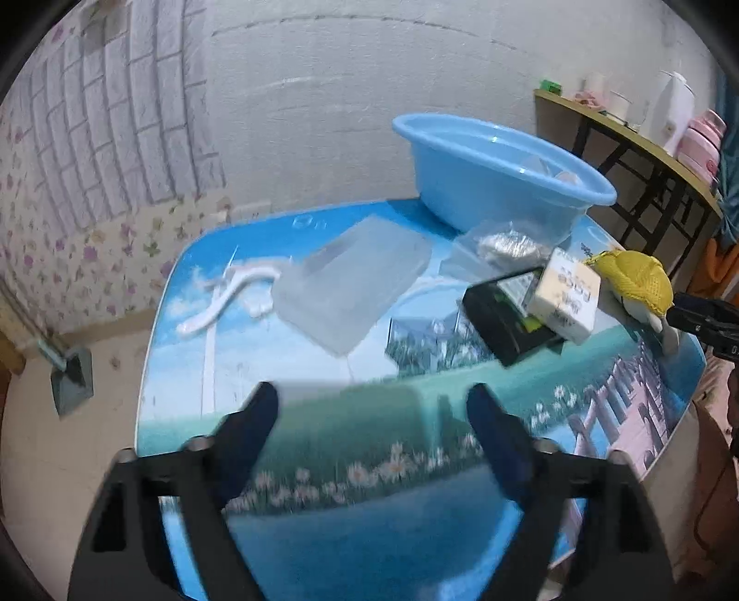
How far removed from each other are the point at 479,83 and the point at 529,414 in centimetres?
80.6

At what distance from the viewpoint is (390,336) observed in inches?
7.16

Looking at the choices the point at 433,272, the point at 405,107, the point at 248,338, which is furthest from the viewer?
the point at 405,107

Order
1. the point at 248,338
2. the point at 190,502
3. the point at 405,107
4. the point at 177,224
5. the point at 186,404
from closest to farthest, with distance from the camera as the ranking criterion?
the point at 190,502, the point at 186,404, the point at 248,338, the point at 405,107, the point at 177,224

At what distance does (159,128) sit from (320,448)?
28.97 inches

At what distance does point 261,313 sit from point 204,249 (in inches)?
4.86

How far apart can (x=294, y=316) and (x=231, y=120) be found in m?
0.587

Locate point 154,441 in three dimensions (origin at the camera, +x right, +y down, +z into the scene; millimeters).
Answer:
(-132, 81, 121)

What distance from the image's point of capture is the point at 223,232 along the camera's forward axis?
268 millimetres

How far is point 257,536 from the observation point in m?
0.096

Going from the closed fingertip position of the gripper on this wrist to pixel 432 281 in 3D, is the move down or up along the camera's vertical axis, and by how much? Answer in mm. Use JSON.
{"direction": "up", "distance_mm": 56}

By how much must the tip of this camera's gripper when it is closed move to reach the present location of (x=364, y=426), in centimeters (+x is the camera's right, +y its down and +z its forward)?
(-0.3, 2.7, 1.0)

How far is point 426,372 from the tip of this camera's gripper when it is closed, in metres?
0.047

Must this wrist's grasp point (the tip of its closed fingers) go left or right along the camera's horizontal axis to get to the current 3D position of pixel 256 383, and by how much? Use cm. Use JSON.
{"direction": "left", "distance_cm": 6.8}

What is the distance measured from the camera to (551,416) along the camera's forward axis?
0.461 ft

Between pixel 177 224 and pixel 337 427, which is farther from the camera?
pixel 177 224

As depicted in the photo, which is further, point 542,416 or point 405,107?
point 405,107

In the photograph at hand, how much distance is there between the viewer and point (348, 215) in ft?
0.945

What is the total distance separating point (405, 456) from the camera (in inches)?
5.11

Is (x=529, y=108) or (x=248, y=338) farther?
(x=529, y=108)

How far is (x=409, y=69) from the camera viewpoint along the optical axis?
49.5 centimetres

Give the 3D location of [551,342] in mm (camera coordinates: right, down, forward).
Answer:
(124, 23, 167)

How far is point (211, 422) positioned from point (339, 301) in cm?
11.8

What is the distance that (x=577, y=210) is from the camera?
0.187 metres

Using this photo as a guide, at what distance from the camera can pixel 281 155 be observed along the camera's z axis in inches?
23.25

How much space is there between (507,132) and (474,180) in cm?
22.5

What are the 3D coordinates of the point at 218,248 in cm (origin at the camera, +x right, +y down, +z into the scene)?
(-15.2, -6.1, 24.8)
